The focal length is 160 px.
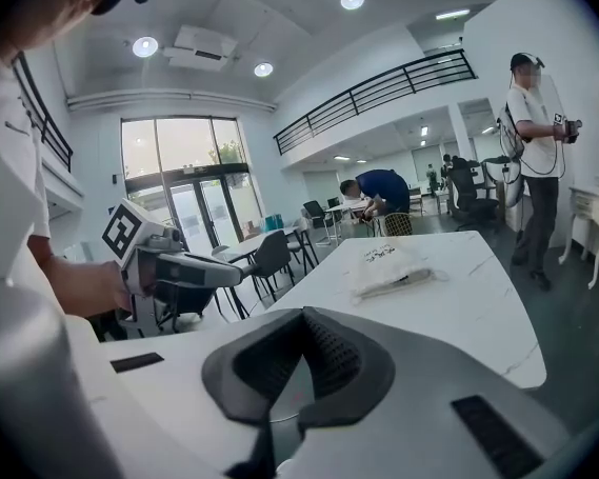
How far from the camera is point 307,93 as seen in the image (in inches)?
155.66

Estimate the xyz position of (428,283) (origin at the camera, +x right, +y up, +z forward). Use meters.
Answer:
(0.385, -0.139, 0.389)

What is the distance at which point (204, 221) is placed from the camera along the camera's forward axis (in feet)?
13.19

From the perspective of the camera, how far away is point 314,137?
440.8 cm

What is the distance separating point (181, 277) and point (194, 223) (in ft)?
15.05

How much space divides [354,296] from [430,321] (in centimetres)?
22.9

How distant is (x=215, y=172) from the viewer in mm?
4142

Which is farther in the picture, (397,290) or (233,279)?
(397,290)

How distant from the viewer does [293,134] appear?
4.90 metres

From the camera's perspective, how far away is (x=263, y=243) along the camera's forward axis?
1.52 m

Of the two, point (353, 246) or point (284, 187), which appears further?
point (284, 187)

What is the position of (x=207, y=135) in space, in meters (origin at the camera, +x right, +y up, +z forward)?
(-2.836, 3.135, 3.918)

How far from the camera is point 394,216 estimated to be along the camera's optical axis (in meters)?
1.32

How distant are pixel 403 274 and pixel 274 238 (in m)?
1.34

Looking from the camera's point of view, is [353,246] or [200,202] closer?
[353,246]

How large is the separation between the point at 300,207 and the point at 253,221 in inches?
84.18

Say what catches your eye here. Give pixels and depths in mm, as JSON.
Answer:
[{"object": "bag", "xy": [394, 268], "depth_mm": 449}]

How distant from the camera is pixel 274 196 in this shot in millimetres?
5460
